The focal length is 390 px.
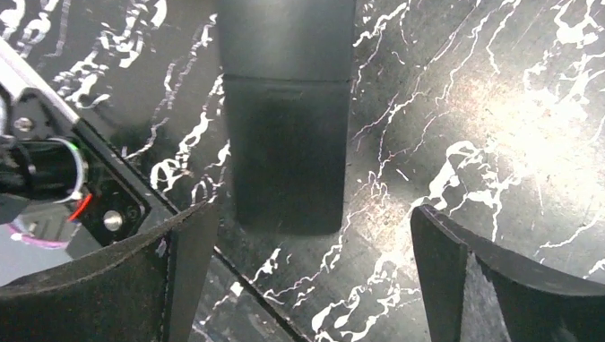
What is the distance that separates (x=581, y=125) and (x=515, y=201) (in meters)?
0.07

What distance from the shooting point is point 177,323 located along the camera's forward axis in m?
0.12

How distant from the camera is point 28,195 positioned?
1.133 feet

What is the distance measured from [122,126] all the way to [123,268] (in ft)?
1.13

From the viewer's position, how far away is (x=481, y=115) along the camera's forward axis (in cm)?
27.6

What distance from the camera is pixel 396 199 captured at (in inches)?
11.97

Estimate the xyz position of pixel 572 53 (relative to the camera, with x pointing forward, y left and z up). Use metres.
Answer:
(0.252, -0.187, 0.082)

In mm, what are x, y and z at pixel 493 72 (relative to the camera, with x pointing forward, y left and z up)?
(271, -139, 72)

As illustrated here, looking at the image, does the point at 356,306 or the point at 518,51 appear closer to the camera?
the point at 518,51

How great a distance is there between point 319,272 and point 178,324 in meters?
0.23

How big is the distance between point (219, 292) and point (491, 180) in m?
0.26

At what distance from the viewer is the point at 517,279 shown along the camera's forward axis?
7.0cm

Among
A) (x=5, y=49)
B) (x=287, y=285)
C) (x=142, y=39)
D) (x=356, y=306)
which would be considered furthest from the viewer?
(x=5, y=49)

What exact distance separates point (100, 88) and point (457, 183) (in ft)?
1.15

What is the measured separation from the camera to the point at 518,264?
0.08 metres

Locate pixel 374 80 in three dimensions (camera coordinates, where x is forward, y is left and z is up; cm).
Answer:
(30.3, -5.7, 7.2)

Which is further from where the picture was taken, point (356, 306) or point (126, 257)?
point (356, 306)

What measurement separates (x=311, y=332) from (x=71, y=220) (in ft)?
0.92

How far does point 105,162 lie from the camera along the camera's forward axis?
405 millimetres

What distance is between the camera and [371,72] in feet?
1.00

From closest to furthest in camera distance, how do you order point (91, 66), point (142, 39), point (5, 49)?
1. point (142, 39)
2. point (91, 66)
3. point (5, 49)

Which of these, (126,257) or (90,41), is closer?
(126,257)

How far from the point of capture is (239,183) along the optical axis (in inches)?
5.04
